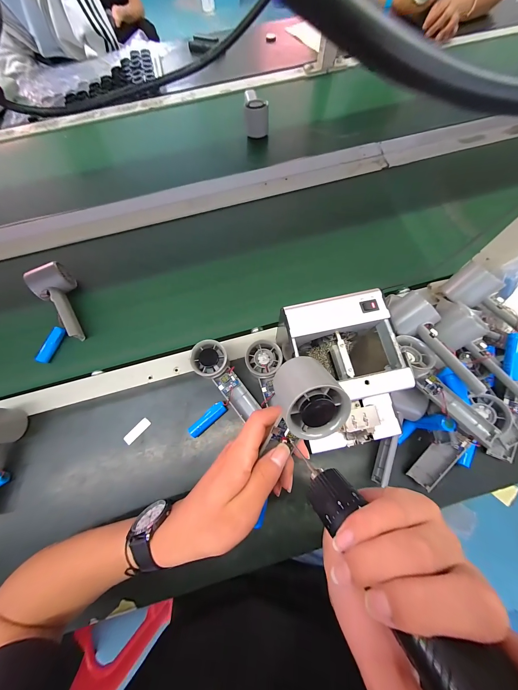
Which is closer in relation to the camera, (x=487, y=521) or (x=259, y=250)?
(x=259, y=250)

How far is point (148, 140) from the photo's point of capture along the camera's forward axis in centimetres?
121.7

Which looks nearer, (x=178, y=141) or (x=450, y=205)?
(x=450, y=205)

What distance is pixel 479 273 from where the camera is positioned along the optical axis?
1.186 feet

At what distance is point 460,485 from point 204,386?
42.2cm

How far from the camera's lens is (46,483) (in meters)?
0.39

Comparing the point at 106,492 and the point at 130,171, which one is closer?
the point at 106,492

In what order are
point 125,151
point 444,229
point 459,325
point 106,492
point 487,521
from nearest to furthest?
point 459,325, point 106,492, point 444,229, point 487,521, point 125,151

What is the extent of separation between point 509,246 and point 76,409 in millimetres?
710

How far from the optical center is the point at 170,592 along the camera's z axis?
32.3cm

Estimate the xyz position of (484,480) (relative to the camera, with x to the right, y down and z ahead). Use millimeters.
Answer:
(334, 201, 366)

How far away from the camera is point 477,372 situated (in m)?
0.37

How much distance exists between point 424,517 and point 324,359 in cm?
24.4

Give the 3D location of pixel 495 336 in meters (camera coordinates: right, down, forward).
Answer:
(0.357, -0.014, 0.374)

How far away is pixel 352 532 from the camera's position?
0.15m

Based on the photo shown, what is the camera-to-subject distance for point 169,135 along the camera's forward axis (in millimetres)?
1204

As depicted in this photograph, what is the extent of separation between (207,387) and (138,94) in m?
0.83

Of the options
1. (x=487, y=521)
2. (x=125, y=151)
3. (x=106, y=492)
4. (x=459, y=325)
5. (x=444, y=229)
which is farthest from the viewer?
(x=125, y=151)

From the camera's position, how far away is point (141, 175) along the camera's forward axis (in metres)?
1.31

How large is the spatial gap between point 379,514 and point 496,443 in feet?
1.22

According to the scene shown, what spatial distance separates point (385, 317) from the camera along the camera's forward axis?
0.29m

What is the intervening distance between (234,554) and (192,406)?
0.713 ft

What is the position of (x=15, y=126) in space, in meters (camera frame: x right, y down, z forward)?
(-0.638, -0.573, 0.646)
